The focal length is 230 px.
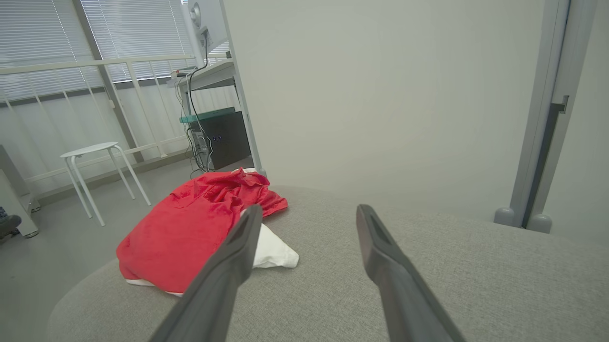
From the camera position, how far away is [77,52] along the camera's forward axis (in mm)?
1967

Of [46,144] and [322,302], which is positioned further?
[46,144]

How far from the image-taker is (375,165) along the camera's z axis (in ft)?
2.491

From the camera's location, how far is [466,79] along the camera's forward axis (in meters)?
0.517

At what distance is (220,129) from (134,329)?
2177 millimetres

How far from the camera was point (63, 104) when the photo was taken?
1960mm

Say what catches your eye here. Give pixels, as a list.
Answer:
- white stool [94, 149]

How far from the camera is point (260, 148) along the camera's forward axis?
1.118m

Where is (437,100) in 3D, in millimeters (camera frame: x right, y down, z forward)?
(326, -220, 572)

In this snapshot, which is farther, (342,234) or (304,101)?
(304,101)

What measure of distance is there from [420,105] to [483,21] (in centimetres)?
20.0

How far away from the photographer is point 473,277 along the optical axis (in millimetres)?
236

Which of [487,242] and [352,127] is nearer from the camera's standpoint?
[487,242]

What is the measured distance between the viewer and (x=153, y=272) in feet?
0.944

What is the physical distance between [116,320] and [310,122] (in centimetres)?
75.2

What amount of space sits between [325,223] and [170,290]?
227 mm

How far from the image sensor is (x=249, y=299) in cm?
25.4

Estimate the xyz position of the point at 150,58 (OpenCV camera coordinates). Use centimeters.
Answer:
(-155.7, -132.3, 231.4)
